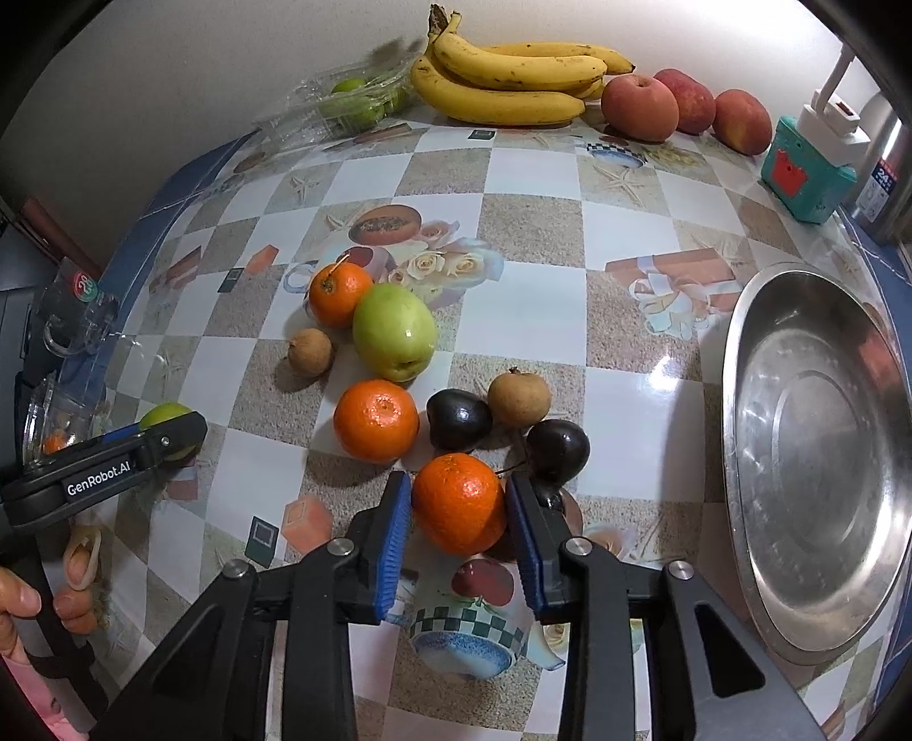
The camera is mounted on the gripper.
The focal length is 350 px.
The physical width of the green apple at pixel 394,330 comes out to 4.4 cm.
